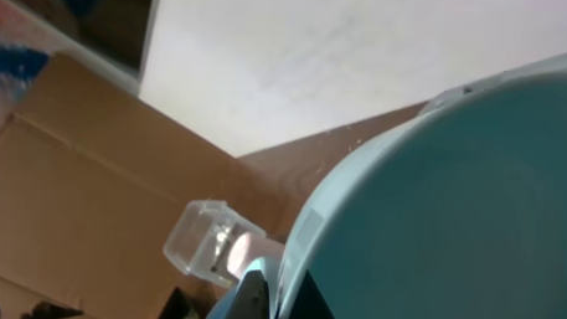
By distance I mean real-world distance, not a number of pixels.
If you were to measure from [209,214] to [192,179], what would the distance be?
380mm

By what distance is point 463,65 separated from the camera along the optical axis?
41.1 cm

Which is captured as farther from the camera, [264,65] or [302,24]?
[264,65]

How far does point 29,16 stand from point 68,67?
0.173 meters

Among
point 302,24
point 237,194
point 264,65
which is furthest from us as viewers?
point 237,194

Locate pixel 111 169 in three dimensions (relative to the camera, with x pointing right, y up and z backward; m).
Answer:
(-0.508, -0.029, -1.183)

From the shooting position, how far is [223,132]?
44.00 inches

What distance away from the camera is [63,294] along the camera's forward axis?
1.115 metres

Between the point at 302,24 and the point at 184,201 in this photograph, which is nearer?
the point at 302,24

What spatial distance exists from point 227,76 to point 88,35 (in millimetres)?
601

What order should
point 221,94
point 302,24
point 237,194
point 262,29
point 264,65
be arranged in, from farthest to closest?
1. point 237,194
2. point 221,94
3. point 264,65
4. point 262,29
5. point 302,24

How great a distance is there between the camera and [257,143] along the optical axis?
41.24 inches

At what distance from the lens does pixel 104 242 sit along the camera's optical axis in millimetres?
1162

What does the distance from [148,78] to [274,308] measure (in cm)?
103.3

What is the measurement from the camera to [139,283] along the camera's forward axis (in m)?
1.190

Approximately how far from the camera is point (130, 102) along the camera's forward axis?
3.997 ft

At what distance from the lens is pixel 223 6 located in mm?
543

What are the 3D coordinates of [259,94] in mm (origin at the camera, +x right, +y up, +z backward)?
(-44, 120, -750)

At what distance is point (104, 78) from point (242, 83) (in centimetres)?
65.0

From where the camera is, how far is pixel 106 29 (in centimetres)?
97.4

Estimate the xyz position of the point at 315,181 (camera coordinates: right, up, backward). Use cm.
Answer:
(5.3, -3.6, -65.9)

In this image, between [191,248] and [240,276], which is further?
[191,248]

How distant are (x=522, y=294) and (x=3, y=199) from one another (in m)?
1.256
